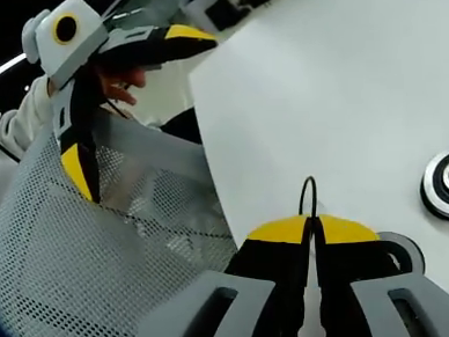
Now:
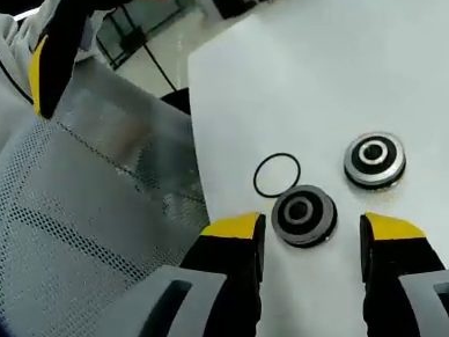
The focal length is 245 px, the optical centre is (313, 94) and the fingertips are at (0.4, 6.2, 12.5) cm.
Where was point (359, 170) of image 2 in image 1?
[444, 201]
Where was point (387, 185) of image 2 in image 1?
out of view
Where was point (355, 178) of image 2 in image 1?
[440, 211]
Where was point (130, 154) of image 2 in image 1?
[135, 199]
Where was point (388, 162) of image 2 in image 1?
out of view
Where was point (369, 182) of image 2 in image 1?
out of view
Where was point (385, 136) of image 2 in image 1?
out of view
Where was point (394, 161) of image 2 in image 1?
out of view
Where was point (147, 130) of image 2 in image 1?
[151, 169]
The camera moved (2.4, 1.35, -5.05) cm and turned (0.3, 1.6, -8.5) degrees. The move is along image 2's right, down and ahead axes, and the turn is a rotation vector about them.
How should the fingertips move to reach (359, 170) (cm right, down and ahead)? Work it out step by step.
Same point in image 1: (444, 201)
Lens distortion: too large to triangulate
Depth ≈ 15.2 cm
Right of the camera ≈ 3.0 cm
Down from the camera ≈ 4.9 cm
From the fingertips = (right, down, depth) - fingertips = (3.0, 4.9, 15.2) - (0.4, 6.2, 12.5) = (2.6, -1.3, 2.7) cm
Between the fingers? no
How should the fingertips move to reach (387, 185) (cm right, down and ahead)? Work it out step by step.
Same point in image 1: out of view, so can't triangulate
Depth ≈ 14.7 cm
Right of the camera ≈ 4.8 cm
Down from the camera ≈ 5.9 cm
From the fingertips = (right, down, depth) - fingertips = (4.8, 5.9, 14.7) - (0.4, 6.2, 12.5) = (4.4, -0.3, 2.2) cm
Between the fingers? no
